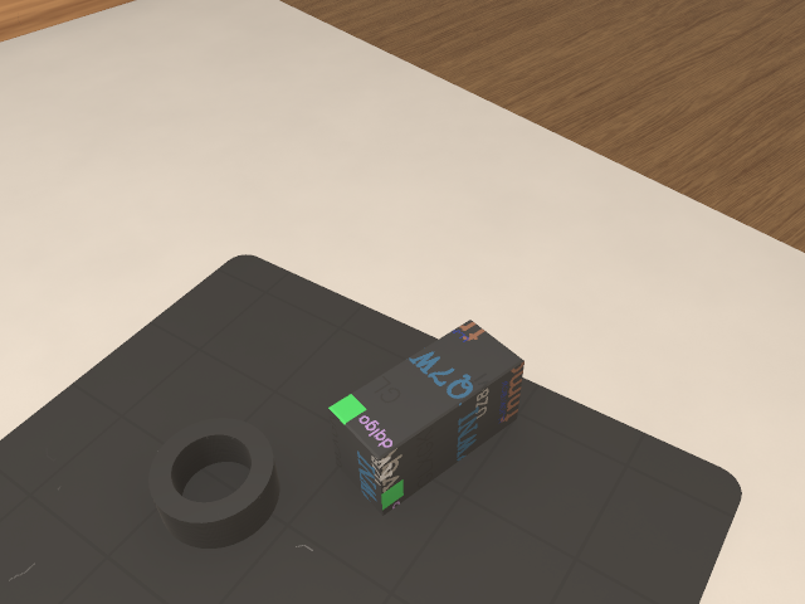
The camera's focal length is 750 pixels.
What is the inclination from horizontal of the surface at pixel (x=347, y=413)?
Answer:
About 1 degree
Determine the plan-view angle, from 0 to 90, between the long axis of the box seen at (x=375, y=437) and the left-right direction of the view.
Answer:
About 40 degrees
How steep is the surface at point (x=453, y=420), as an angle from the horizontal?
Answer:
About 90 degrees
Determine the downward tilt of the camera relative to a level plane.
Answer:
About 43 degrees
